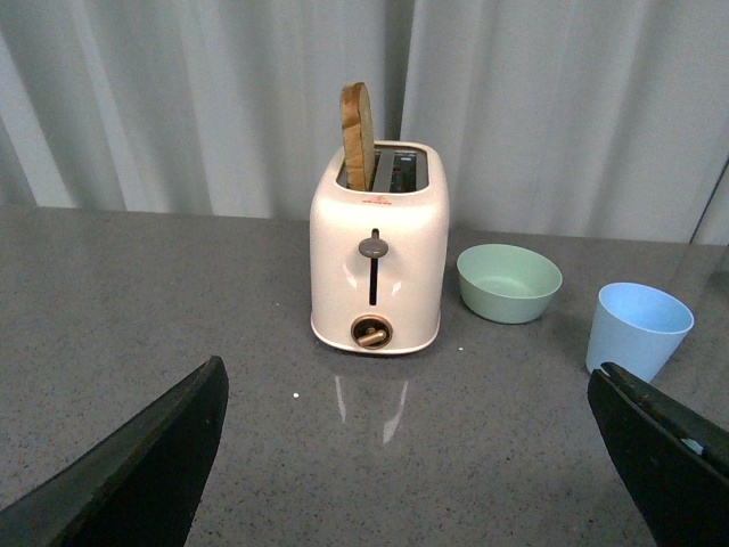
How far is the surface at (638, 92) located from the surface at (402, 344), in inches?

About 19.0 in apart.

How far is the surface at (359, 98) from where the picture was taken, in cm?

41.4 cm, roughly.

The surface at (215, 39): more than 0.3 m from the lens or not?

yep

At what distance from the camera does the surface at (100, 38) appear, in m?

It's about 0.591 m away.

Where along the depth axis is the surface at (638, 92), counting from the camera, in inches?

Looks like 23.6 in.

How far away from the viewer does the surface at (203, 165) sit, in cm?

Estimated at 70.6 cm.

